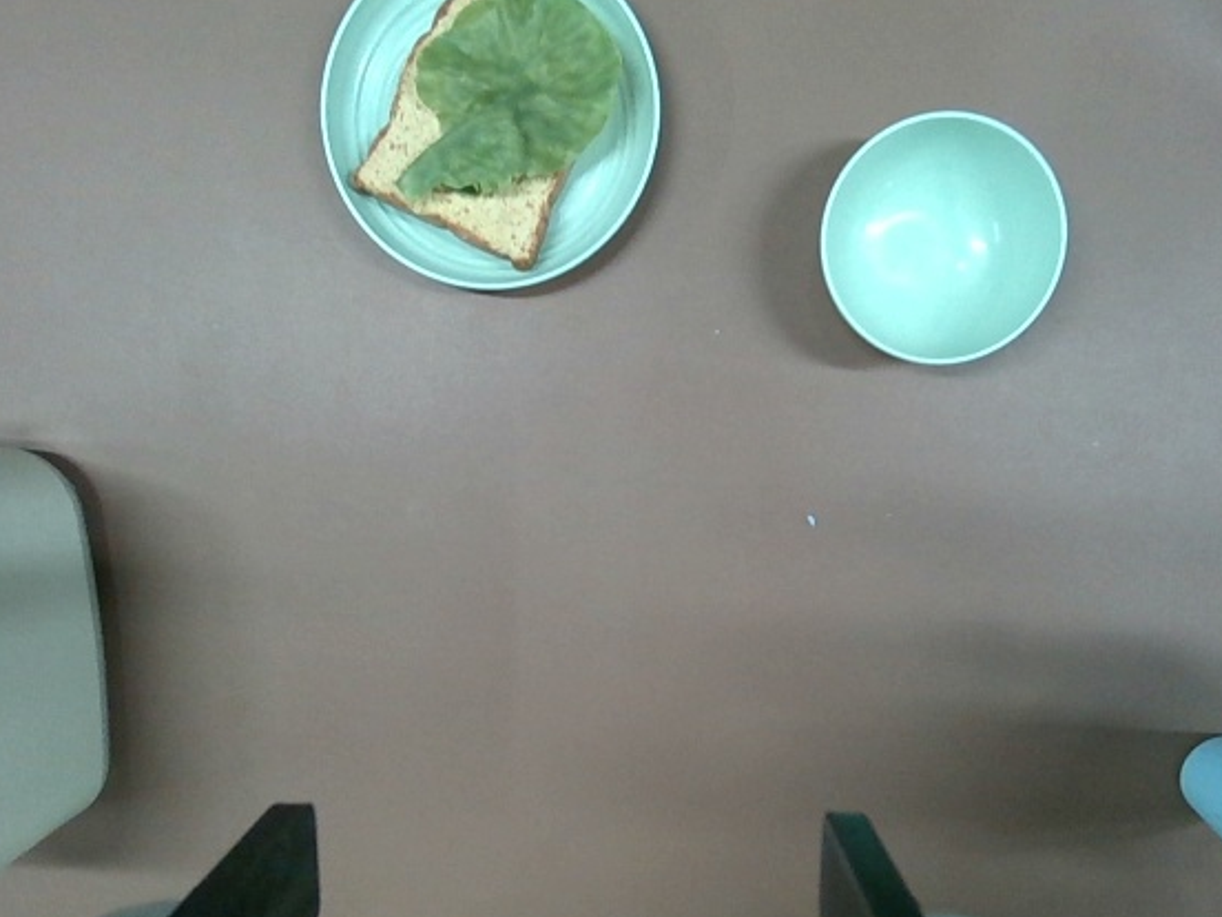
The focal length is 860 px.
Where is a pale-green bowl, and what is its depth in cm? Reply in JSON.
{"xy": [944, 231], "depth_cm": 50.6}
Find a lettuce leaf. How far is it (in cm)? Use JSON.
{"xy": [521, 76], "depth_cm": 48.9}
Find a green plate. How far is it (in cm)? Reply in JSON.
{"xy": [596, 191], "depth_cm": 51.7}
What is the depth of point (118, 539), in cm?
56.4
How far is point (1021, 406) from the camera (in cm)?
53.2
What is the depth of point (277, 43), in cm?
51.7
